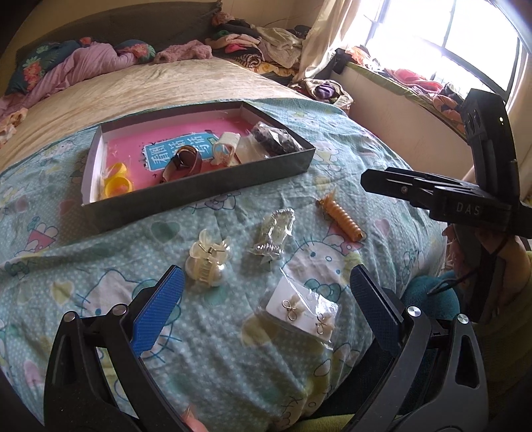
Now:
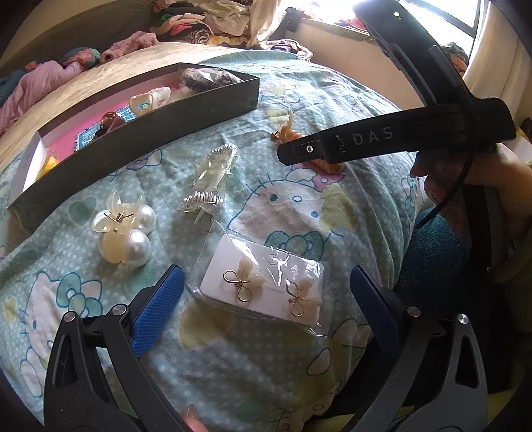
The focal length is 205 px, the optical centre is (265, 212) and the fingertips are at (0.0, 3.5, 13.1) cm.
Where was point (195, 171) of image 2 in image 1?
[261, 222]
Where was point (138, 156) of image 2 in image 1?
[213, 195]
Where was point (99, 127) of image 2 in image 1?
[172, 152]
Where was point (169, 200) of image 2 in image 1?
[240, 241]
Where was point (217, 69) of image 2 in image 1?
[283, 131]
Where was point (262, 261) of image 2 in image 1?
[304, 297]
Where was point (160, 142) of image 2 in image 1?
[232, 187]
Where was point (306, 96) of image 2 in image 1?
[346, 165]
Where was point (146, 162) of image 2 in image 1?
[223, 204]
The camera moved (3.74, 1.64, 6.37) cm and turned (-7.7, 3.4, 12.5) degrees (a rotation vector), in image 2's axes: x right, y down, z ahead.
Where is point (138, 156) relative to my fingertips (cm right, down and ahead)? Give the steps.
Match in image 1: (213, 195)
Lens distortion: too large to triangulate
Depth ≈ 15.4 cm
Right of the camera ≈ -11.4 cm
Down from the camera ≈ -5.0 cm
Offset = (right, down, depth) - fingertips = (-11.4, -5.0, 15.4) - (0.0, 3.5, 13.1) = (-11.4, -8.5, 2.3) cm
Between the fingers? no
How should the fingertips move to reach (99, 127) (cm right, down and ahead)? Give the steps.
Match in image 1: (172, 152)
Lens distortion: too large to triangulate
Depth ≈ 15.7 cm
Right of the camera ≈ -18.5 cm
Down from the camera ≈ -9.5 cm
Offset = (right, down, depth) - fingertips = (-18.5, -9.5, 15.7) - (0.0, 3.5, 13.1) = (-18.5, -13.0, 2.6) cm
Between the fingers? no
